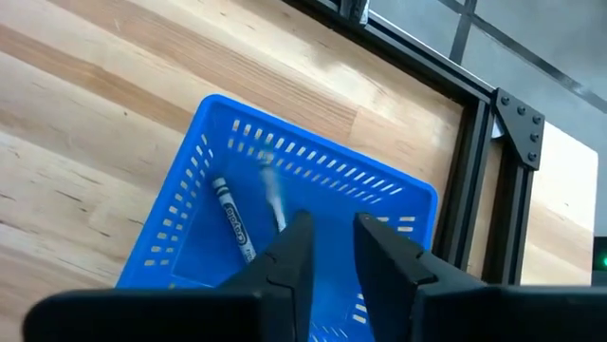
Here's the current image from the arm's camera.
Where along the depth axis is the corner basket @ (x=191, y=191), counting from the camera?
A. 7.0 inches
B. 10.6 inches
A
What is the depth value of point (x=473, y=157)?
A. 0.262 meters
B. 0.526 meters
A
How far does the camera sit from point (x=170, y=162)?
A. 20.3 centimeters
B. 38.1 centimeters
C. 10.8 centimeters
A
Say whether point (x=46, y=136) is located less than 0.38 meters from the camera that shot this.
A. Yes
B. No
A
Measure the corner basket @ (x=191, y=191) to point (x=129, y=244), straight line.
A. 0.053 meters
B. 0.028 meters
A
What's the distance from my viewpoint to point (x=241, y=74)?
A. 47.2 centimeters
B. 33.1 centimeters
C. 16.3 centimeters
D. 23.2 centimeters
D
